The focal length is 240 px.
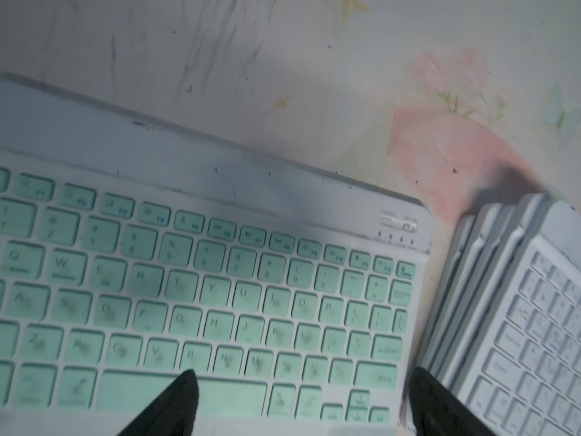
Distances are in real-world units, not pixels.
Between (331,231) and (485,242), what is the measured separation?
106 mm

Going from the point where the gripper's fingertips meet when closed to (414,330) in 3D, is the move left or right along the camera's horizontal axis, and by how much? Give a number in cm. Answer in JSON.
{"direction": "right", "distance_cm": 7.7}

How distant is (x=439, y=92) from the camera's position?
0.164 m

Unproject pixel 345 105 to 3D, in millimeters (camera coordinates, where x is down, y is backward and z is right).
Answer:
(-65, -152, 35)

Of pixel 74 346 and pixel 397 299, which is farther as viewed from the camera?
pixel 397 299

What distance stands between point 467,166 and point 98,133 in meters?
0.224

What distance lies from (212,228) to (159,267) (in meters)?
0.032

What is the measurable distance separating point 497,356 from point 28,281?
0.254 metres

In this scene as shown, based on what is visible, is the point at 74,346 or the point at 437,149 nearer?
the point at 74,346

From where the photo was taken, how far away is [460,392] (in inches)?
5.26

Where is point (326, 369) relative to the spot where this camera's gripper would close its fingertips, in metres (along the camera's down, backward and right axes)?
(0.032, -0.051, 0.016)

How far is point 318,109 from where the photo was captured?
0.488ft

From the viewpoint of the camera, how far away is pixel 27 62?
12.5 centimetres

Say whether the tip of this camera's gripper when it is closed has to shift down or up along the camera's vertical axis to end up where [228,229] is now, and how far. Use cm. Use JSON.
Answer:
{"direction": "up", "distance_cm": 4.7}

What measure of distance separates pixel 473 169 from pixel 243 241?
16.6cm

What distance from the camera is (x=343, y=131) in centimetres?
15.2

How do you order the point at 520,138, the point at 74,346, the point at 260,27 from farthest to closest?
the point at 520,138 → the point at 260,27 → the point at 74,346

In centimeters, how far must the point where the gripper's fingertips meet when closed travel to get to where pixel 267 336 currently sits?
5.0

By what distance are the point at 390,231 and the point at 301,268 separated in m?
0.063

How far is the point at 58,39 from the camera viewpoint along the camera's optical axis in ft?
0.419

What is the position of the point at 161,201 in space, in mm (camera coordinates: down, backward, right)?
(-8, -133, -67)

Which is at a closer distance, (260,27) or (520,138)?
(260,27)

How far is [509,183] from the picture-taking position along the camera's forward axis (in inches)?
6.82

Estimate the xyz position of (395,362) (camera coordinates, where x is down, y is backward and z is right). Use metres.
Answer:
(0.089, -0.153, 0.069)

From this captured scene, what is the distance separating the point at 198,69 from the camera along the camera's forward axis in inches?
5.43

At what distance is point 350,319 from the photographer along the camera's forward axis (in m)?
0.147

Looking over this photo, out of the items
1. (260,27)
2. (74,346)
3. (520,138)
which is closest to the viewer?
(74,346)
